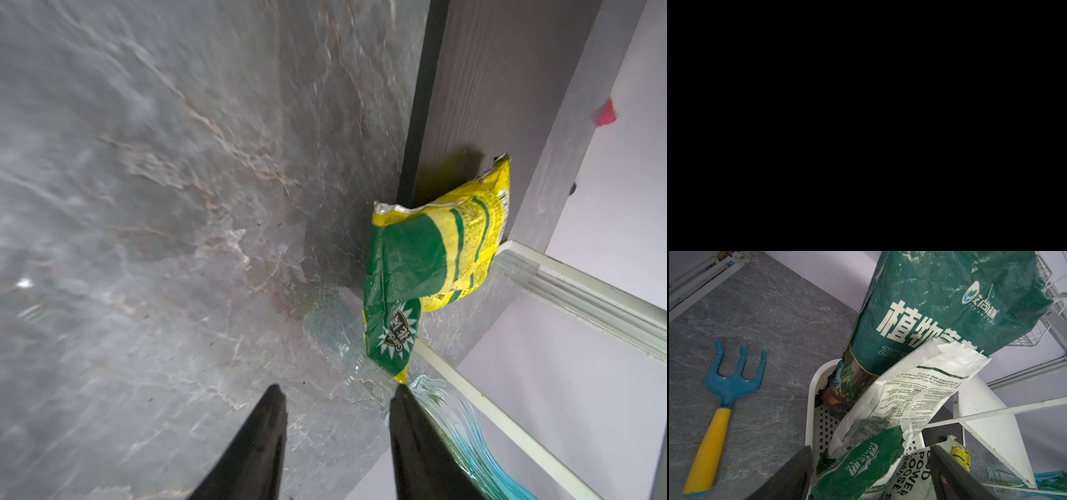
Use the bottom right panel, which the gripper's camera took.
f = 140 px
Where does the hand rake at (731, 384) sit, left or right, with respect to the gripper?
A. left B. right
A
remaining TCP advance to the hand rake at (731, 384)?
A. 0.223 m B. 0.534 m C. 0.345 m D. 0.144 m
D
